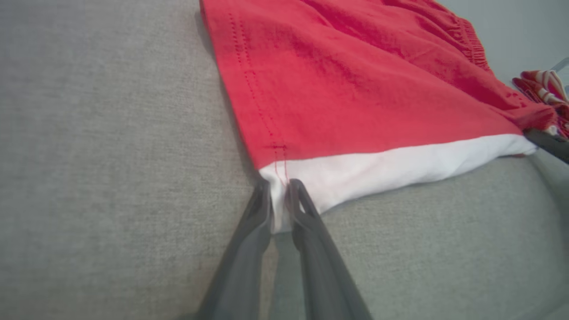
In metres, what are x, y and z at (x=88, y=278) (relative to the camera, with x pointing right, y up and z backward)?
(-0.062, -0.039, -0.067)

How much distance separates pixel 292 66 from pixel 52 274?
13.4 centimetres

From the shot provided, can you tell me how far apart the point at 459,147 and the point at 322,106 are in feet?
0.328

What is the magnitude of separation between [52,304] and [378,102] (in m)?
0.167

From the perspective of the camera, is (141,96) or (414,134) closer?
(141,96)

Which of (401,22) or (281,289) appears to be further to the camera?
(401,22)

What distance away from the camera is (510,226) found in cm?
15.1

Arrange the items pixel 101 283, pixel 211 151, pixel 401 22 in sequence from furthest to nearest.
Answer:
pixel 401 22 > pixel 211 151 > pixel 101 283

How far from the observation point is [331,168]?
11.0 cm

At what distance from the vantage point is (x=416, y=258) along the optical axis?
11.3 cm

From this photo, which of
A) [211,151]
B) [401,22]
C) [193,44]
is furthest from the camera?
[401,22]

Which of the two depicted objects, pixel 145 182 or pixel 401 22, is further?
pixel 401 22

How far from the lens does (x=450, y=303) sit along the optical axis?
11.1cm

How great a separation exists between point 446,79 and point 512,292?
0.164 meters

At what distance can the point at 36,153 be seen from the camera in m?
0.075

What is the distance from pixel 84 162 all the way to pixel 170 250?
0.046 m

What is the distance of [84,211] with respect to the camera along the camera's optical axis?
2.89 inches

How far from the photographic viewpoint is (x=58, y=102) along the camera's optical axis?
86 millimetres

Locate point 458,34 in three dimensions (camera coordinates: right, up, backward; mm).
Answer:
(207, 144, -249)

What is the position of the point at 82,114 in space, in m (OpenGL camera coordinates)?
(-0.082, 0.017, -0.087)

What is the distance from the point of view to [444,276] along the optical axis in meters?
0.115

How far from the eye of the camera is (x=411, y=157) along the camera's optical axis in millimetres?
128

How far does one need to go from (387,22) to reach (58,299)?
0.267m
